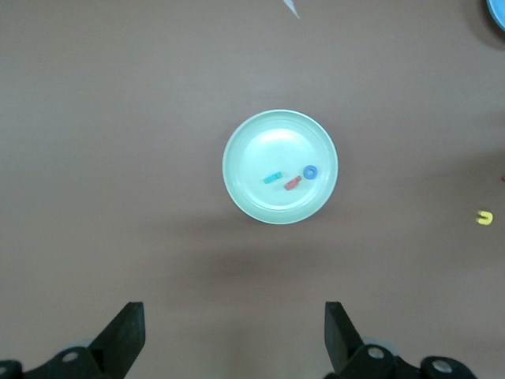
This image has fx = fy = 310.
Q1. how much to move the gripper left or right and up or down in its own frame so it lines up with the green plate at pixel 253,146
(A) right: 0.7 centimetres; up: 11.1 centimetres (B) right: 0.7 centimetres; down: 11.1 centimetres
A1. (A)

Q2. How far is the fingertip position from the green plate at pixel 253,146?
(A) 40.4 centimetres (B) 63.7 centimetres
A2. (A)

